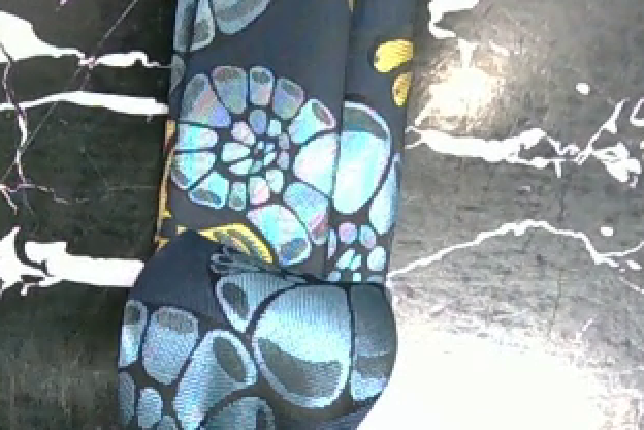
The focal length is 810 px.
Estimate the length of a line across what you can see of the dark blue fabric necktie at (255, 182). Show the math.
Physical span ≈ 4.6 cm
Edge pixels: (166, 176), (396, 194)
Apparent span = √((396 − 166)² + (194 − 176)²) = 231 px
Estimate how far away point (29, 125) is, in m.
0.163
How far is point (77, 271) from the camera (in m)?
0.158
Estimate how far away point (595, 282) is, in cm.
16.5
